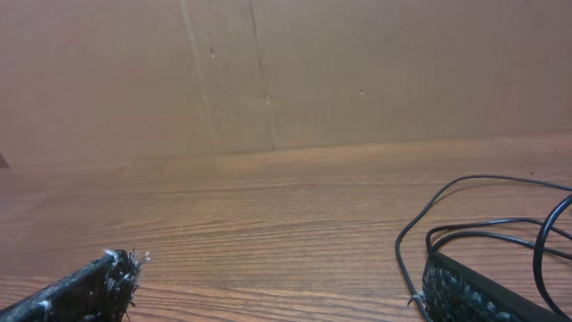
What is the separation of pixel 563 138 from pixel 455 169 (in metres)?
0.23

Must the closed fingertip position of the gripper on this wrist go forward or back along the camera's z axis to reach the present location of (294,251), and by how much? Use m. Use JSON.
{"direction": "forward", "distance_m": 0.267}

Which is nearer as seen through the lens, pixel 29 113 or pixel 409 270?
pixel 409 270

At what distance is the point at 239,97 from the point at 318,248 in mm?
389

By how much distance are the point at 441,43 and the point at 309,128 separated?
0.29 m

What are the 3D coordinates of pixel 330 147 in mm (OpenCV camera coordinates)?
(102, -27, 633)

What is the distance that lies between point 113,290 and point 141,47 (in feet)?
2.15

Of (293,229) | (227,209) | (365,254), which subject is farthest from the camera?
(227,209)

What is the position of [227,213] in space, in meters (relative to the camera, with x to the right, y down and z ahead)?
(-0.089, 0.085, 0.461)

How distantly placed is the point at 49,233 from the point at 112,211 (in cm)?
9.9

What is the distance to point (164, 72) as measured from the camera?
25.01 inches

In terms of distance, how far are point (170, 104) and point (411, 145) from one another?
0.53 m

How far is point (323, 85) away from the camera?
0.58m

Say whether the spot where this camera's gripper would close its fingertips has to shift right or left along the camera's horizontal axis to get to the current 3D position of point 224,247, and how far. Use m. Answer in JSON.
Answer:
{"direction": "left", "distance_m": 0.078}

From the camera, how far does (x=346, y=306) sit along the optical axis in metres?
0.28

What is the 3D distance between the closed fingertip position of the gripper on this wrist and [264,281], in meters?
0.26

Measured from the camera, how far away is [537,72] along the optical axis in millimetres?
505

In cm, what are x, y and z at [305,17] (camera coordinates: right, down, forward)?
(4.1, -26.4, 53.7)

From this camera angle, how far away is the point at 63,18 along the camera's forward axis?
623 millimetres

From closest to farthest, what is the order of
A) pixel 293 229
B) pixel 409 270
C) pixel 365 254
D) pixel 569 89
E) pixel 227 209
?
pixel 409 270 → pixel 365 254 → pixel 293 229 → pixel 227 209 → pixel 569 89

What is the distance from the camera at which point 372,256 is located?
1.099 feet

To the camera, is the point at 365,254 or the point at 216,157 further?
the point at 216,157

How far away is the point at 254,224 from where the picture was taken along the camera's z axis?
0.42 m

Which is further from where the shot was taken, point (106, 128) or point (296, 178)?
point (106, 128)

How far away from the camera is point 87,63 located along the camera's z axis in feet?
2.17

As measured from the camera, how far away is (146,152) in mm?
737

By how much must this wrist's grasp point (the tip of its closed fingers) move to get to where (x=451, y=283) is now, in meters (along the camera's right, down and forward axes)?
(0.047, -0.001, -0.016)
